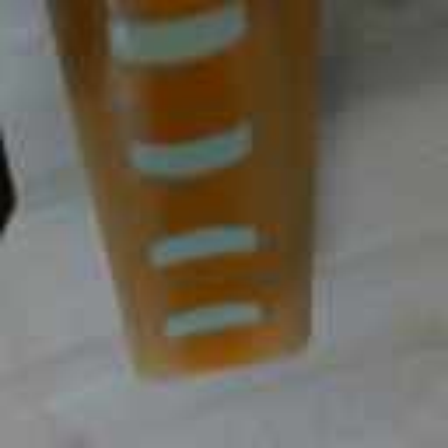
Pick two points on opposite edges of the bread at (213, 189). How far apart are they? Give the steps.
Actual size ≈ 4.3 cm
Endpoints: (92, 189), (313, 189)
Size in pixels = 313 - 92 = 221 px
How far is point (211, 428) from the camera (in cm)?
15.3
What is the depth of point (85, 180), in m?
0.10
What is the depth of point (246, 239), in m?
0.08
